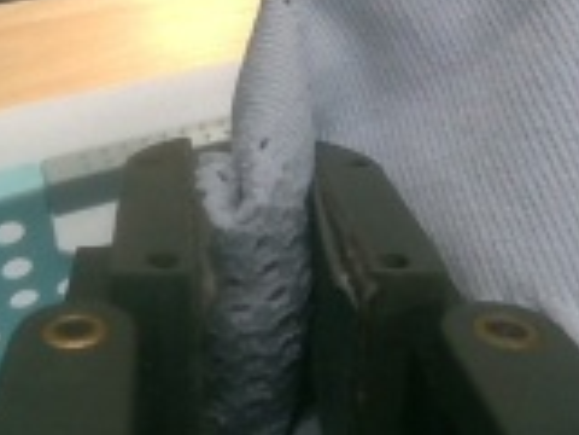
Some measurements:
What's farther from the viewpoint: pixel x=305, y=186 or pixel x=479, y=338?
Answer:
That's pixel x=305, y=186.
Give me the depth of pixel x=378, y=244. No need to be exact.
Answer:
About 8 centimetres from the camera.
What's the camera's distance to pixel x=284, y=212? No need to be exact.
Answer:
10 centimetres, roughly.
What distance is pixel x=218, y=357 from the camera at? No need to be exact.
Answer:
Maybe 10 centimetres.
